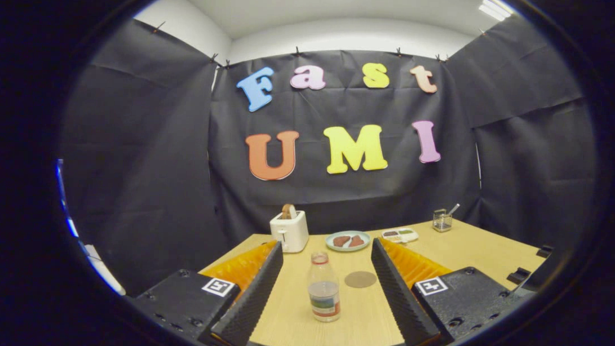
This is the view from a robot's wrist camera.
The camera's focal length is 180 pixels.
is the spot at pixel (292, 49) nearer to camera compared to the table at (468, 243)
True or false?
false
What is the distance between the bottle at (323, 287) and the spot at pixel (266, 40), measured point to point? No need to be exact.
252 cm
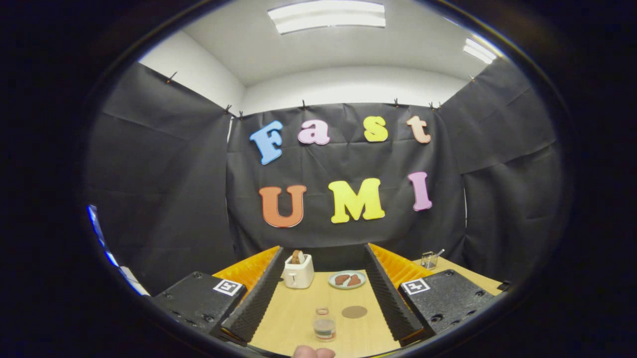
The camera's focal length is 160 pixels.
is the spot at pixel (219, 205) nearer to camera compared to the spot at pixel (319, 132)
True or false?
true
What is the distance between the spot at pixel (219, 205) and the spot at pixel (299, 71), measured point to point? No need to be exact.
236 cm
